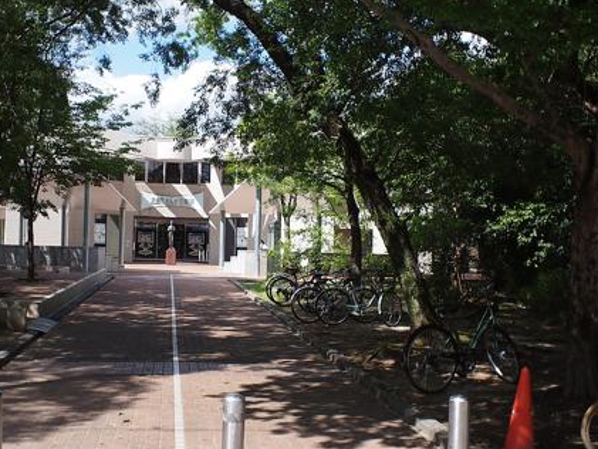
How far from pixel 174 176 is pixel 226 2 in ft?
131

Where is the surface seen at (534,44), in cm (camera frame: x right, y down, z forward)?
(215, -165, 763)

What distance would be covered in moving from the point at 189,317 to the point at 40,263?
783 inches

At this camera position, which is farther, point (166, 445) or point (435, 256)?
point (435, 256)

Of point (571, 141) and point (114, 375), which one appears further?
point (114, 375)

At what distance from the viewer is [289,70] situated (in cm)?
1318

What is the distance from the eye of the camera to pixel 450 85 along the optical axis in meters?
12.5

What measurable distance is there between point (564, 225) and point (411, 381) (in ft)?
35.9

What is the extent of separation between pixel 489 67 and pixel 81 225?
39623mm

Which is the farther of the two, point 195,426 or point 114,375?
point 114,375

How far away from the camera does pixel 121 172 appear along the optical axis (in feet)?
93.9

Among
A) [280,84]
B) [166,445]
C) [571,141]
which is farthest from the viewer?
[280,84]

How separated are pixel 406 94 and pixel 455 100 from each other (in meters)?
0.76

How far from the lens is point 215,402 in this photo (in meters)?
9.00

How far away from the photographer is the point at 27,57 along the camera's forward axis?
10779 millimetres

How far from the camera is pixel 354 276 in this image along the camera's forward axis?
18.9m

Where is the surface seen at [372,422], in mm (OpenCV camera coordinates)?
(745, 2010, 8276)

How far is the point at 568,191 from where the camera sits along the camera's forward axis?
1882 cm

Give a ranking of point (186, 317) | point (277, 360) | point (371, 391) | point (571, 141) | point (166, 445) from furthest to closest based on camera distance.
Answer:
point (186, 317)
point (277, 360)
point (371, 391)
point (571, 141)
point (166, 445)

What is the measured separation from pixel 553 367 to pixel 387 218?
331 cm

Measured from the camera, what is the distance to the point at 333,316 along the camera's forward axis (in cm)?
1677

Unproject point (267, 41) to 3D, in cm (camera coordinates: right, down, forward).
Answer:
(-51, -297, 1322)

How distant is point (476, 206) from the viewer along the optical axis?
2180 cm
